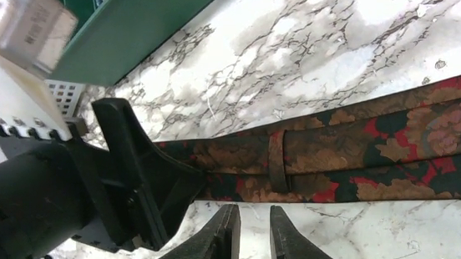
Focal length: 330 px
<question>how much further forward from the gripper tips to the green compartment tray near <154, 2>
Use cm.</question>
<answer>To be level with the green compartment tray near <154, 2>, the gripper must still advance 22.2 cm.</answer>
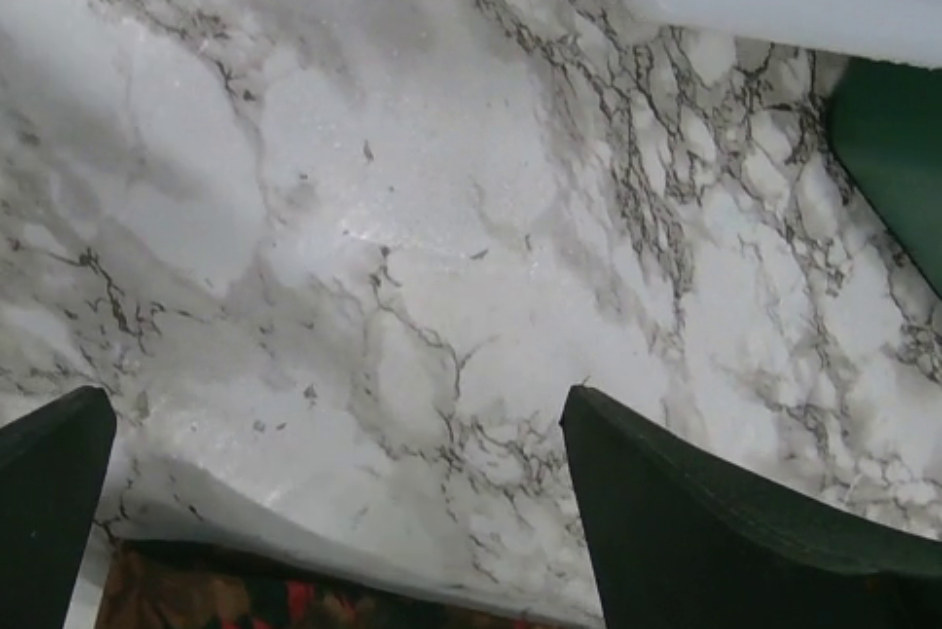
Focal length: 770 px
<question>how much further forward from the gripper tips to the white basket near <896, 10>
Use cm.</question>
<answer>To be level with the white basket near <896, 10>, the gripper must still advance 7.3 cm.</answer>
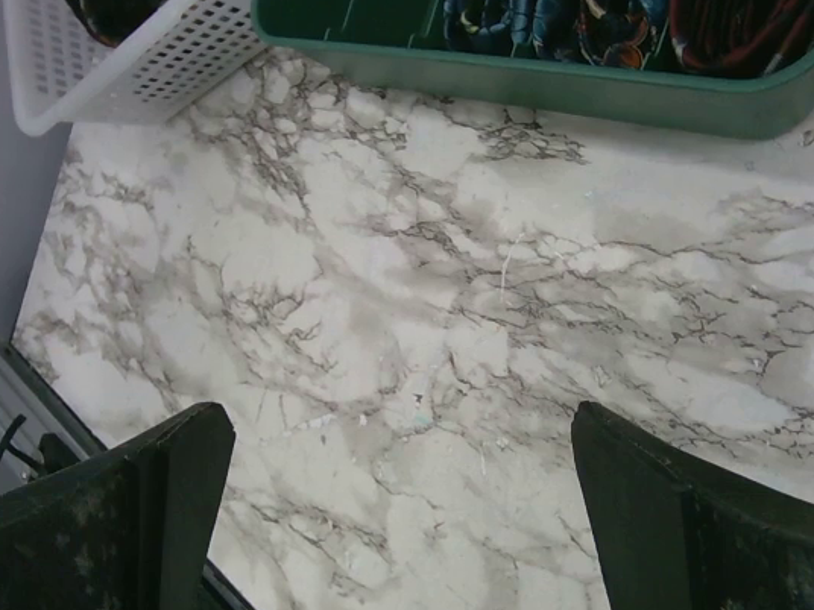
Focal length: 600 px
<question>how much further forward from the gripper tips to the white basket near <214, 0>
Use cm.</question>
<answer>To be level with the white basket near <214, 0>, the gripper must still advance 32.5 cm.</answer>
